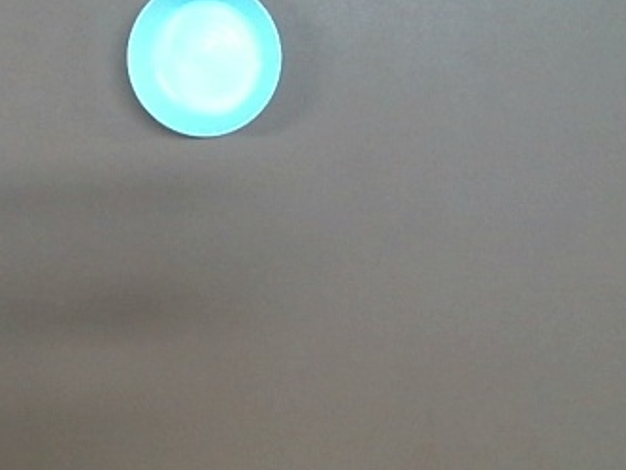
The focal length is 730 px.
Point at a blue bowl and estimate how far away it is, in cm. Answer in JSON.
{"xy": [204, 51], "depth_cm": 59.7}
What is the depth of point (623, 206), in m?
0.62
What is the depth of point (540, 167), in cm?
61.3
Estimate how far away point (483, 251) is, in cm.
63.4
